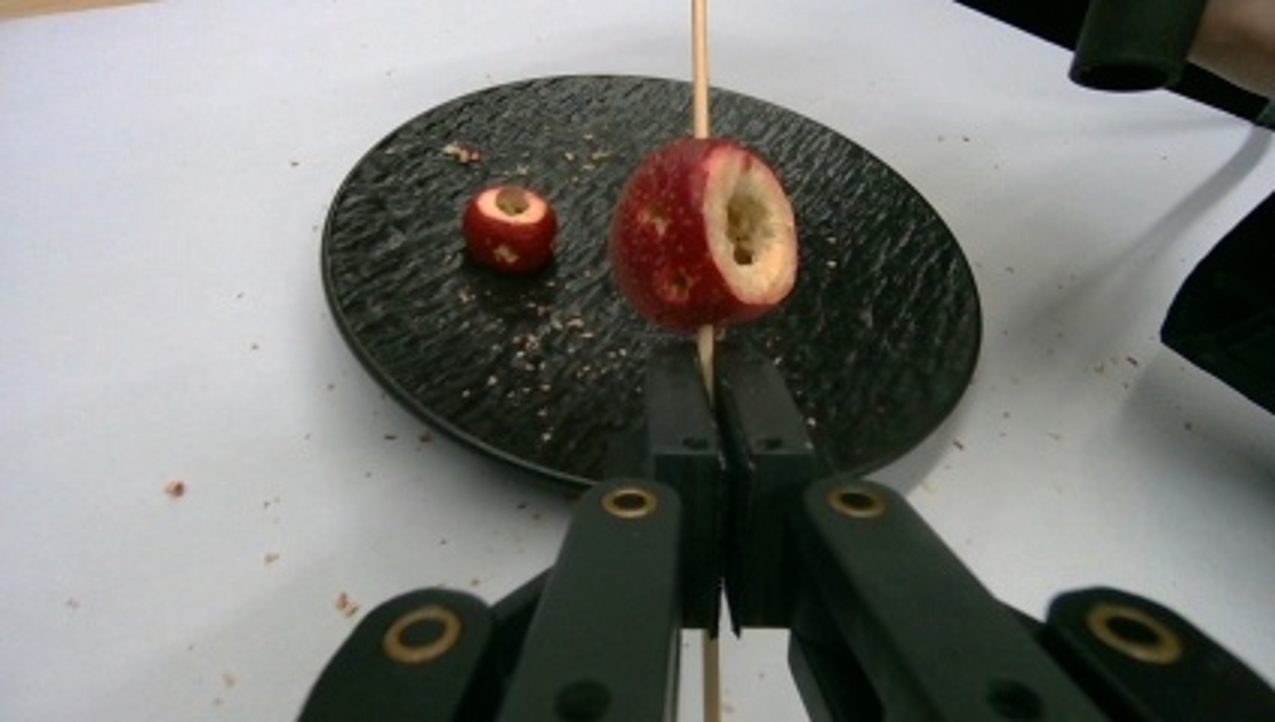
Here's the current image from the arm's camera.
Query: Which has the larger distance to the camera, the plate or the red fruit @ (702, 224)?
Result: the plate
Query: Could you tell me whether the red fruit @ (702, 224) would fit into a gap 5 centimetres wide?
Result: yes
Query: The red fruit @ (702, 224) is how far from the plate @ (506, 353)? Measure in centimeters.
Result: 11.5 centimetres
